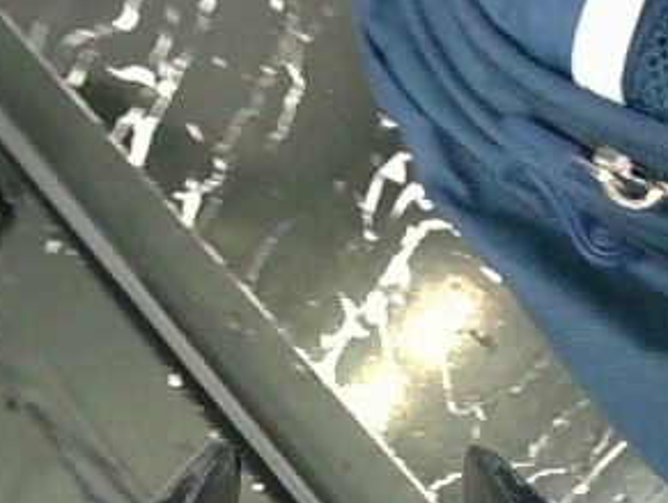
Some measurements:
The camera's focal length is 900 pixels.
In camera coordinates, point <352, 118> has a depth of 0.282 metres.
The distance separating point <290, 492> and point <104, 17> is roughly 0.184 metres.
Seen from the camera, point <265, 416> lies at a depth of 0.305 metres.
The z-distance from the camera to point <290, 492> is 0.301 metres.
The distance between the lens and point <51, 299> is 0.349 metres.
